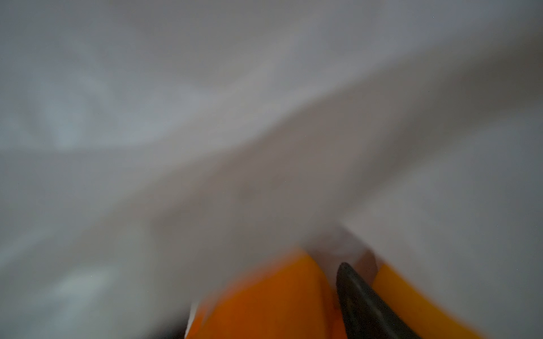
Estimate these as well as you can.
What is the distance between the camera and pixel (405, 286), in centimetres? 7.5 centimetres.
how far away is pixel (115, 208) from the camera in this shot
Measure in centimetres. 16.1 centimetres.
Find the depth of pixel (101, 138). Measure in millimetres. 145 millimetres.
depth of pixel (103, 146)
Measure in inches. 5.8 inches.
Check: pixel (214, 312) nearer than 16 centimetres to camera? Yes.
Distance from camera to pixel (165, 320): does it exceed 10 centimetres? No.
